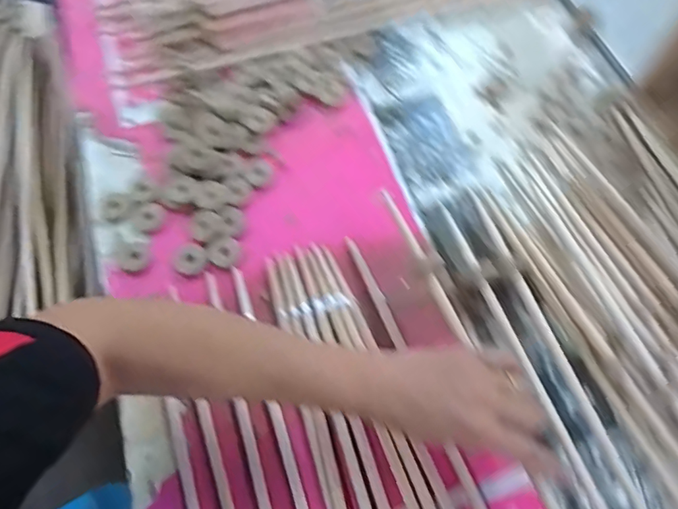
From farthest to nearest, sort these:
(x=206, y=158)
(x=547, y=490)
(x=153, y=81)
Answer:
(x=153, y=81) > (x=206, y=158) > (x=547, y=490)

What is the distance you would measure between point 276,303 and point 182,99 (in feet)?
0.99

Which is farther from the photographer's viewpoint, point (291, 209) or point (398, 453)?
point (291, 209)

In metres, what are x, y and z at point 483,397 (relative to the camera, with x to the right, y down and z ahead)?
(0.109, 0.109, 0.397)

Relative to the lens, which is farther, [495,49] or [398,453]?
[495,49]

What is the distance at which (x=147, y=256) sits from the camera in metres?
0.55

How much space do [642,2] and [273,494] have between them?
2.405 ft

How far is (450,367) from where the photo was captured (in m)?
0.41

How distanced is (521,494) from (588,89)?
1.544ft

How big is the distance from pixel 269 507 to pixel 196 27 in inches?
22.20

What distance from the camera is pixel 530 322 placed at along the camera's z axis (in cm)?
52.0

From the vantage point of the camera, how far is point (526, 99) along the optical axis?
640 millimetres

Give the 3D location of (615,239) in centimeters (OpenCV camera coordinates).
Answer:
(28.7, -1.6, 55.3)

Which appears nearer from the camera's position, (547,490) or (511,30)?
(547,490)

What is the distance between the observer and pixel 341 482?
17.97 inches

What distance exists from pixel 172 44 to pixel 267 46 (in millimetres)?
123

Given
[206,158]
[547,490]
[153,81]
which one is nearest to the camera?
[547,490]

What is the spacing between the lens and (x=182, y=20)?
64.5 cm

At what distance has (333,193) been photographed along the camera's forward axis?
0.59 meters

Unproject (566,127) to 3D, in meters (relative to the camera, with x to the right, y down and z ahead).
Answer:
(0.267, -0.150, 0.621)

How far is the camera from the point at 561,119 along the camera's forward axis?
62.5 cm

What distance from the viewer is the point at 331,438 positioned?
1.534ft

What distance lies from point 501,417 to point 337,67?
45.7cm
